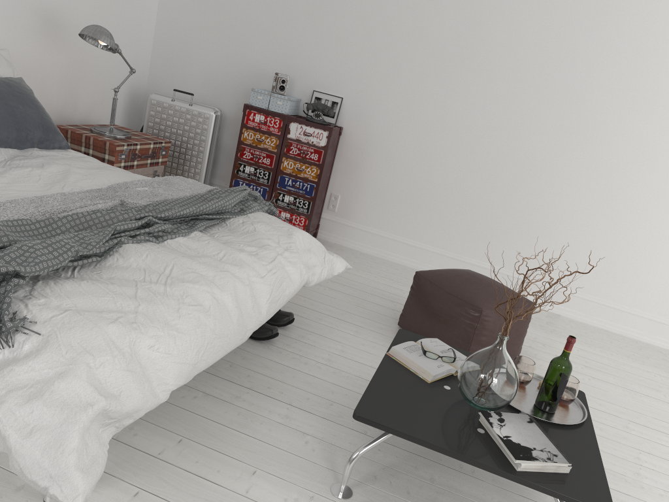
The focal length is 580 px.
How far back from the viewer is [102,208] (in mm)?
2366

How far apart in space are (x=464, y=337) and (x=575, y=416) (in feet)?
2.94

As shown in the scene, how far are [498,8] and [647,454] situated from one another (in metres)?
3.05

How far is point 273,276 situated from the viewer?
2.46 meters

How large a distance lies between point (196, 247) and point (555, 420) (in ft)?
5.06

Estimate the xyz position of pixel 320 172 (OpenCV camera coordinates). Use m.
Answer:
(-0.11, -0.61, 4.47)

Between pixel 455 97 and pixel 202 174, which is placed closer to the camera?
pixel 455 97

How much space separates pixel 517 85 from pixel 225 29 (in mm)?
2362

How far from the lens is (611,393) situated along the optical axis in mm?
3268

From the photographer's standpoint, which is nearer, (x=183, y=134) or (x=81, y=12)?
(x=81, y=12)

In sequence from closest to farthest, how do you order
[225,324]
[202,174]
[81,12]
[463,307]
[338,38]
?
[225,324] < [463,307] < [81,12] < [338,38] < [202,174]

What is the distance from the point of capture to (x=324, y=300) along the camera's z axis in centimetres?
357

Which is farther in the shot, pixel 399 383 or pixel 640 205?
pixel 640 205

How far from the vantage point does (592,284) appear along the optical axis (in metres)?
4.33

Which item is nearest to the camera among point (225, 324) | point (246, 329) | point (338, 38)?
point (225, 324)

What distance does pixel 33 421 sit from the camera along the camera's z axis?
133 centimetres

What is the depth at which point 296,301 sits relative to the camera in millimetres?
3455

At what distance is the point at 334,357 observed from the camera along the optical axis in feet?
9.46

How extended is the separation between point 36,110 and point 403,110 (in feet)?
8.33

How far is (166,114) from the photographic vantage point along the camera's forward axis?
472 centimetres

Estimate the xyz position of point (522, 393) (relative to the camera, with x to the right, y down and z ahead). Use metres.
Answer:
(0.74, 0.56, 2.28)

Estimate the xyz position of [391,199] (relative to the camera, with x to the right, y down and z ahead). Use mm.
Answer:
(458, -411, 4643)

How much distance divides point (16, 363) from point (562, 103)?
152 inches
